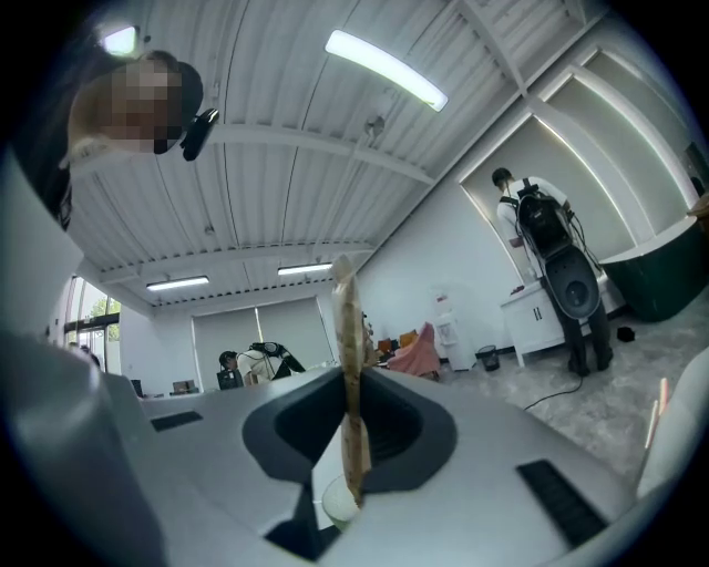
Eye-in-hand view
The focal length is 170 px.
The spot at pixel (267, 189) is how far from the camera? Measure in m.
It's roughly 1.762 m from the lens.

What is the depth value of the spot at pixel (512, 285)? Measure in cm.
Looks like 175.9 cm.

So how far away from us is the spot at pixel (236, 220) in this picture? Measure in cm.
Maybe 196.1 cm.

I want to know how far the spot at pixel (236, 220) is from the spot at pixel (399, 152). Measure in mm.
Approximately 2415 mm.

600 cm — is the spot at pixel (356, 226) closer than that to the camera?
Yes.

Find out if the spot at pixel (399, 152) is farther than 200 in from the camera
No.

